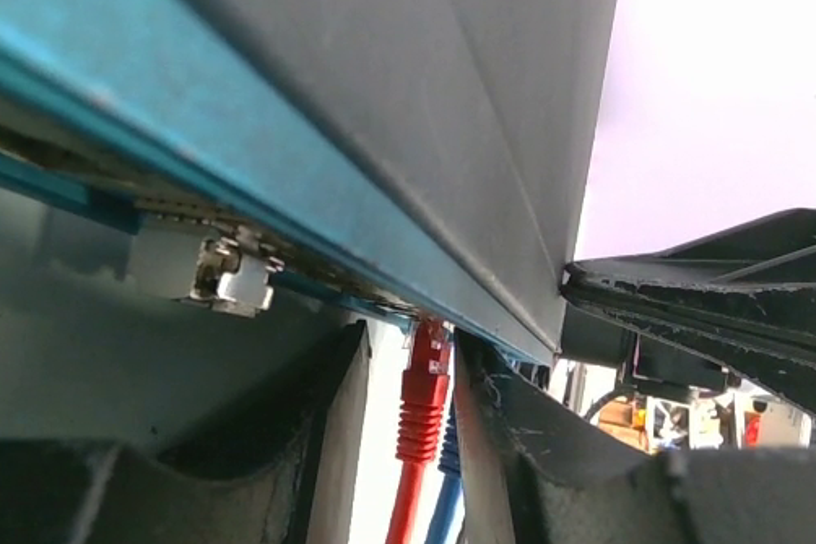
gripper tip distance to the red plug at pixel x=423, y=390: 14 millimeters
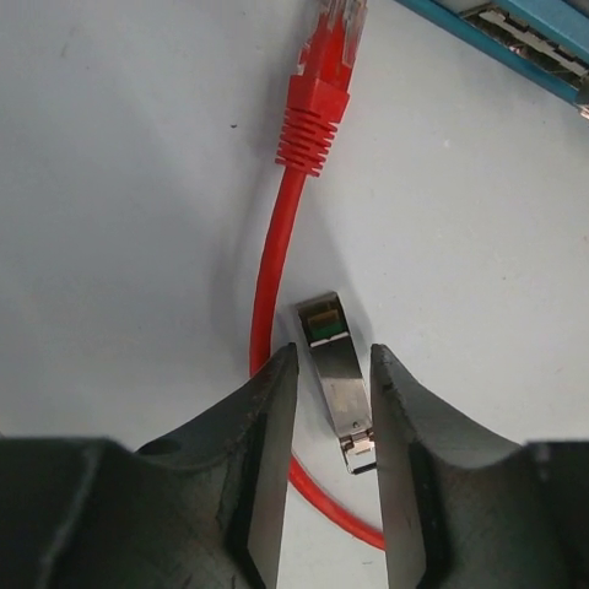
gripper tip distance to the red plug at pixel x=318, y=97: 75 millimeters
